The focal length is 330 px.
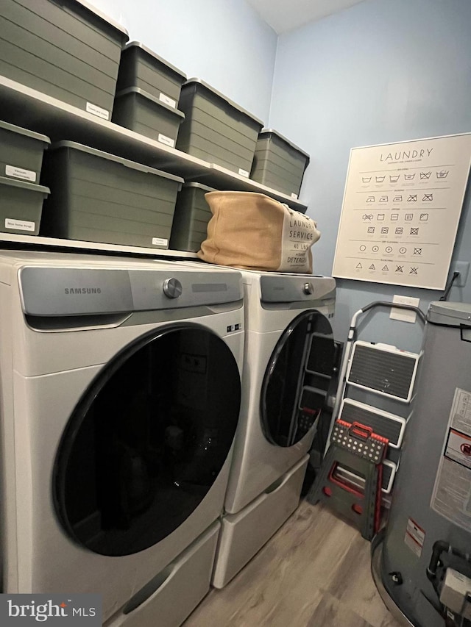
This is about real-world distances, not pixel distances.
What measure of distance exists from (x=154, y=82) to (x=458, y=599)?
200 centimetres

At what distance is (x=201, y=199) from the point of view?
1.43 meters

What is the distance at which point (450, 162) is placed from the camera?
1.53m

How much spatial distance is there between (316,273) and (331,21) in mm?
1415

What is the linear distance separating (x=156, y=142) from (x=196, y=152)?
220mm

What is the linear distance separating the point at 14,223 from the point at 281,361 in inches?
36.7

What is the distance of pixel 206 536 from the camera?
1100 mm

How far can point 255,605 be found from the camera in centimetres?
122

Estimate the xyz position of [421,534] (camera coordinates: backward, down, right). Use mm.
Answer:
(-1177, 799, 673)

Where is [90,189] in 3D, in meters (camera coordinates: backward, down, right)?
(-1.05, -0.40, -0.47)

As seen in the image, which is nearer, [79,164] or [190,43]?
[79,164]

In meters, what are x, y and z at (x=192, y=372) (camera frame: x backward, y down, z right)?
(-0.86, 0.16, -0.11)

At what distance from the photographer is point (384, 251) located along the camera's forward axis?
172 cm

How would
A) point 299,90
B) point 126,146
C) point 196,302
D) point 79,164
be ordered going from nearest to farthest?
point 196,302
point 79,164
point 126,146
point 299,90

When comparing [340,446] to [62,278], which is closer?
[62,278]

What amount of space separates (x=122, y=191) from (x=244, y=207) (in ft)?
1.52

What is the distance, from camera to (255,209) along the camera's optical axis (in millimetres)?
1300

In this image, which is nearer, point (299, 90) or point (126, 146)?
point (126, 146)

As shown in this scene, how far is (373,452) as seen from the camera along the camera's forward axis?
5.19 feet

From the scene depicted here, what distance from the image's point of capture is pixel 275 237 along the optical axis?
4.27 ft

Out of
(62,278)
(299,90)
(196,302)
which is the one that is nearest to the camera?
(62,278)

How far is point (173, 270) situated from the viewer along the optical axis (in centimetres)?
81

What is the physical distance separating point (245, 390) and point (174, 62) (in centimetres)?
154
